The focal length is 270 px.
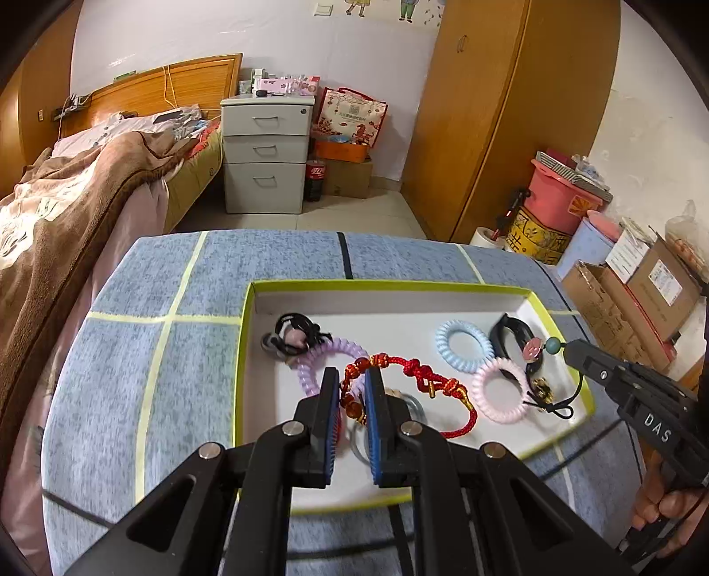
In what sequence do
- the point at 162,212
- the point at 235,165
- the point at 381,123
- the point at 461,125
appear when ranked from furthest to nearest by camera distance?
the point at 381,123 > the point at 235,165 > the point at 461,125 > the point at 162,212

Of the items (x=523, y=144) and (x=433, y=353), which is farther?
(x=523, y=144)

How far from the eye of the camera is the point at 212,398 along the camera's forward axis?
0.153 m

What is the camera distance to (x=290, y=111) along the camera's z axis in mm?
877

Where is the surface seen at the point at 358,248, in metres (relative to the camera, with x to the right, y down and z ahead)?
(0.009, -0.060, 0.284)

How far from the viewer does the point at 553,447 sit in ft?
0.519

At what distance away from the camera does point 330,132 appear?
1.224m

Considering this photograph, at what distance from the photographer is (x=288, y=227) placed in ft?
3.905

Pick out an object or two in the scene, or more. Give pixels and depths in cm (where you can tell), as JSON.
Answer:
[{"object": "red braided bracelet", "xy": [417, 367]}, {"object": "table", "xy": [190, 354], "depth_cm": 17.1}, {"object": "teal bead", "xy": [552, 344], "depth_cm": 15.6}, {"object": "bed", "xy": [79, 195]}, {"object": "purple spiral hair tie", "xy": [310, 354]}]

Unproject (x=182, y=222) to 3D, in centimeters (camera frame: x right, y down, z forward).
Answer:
(-81.4, -40.2, 109.9)

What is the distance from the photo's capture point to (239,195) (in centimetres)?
113.1

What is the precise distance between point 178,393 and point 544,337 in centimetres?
32.3

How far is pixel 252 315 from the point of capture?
7.19 inches

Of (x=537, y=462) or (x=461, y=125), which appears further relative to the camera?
(x=461, y=125)

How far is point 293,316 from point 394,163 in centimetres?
165.2

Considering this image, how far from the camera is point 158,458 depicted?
0.378 feet

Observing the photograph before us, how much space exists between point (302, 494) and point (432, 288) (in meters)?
0.181
